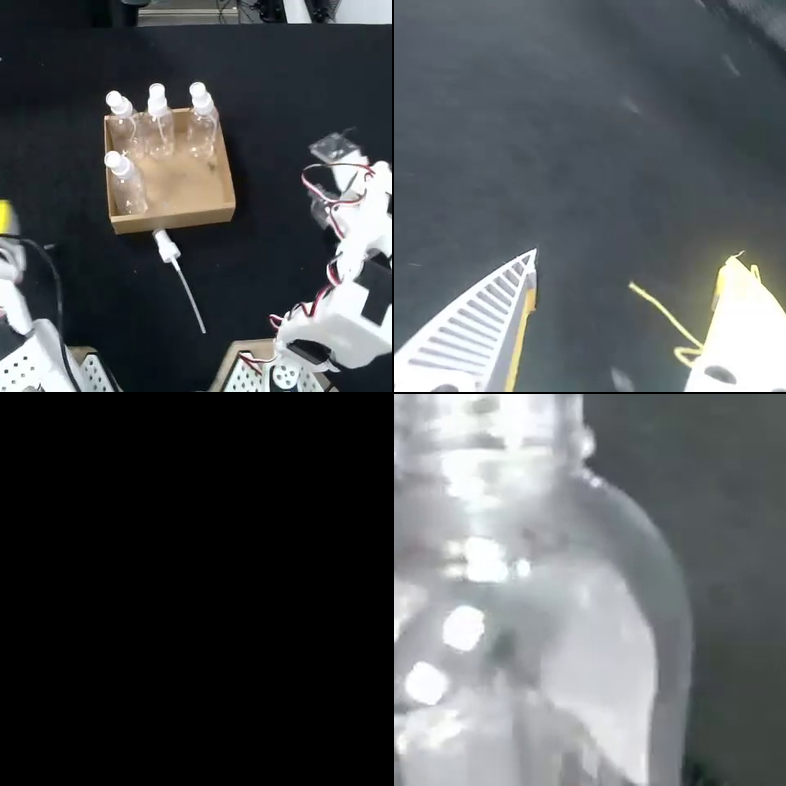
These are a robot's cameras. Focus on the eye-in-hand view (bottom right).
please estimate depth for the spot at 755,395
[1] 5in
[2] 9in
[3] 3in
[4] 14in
1
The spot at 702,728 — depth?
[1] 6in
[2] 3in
1
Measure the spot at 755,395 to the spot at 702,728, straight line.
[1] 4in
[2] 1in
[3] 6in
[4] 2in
4
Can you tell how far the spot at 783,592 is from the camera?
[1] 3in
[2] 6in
2
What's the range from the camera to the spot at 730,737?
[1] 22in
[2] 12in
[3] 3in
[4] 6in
4
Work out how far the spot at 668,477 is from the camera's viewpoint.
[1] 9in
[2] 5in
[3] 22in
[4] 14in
2
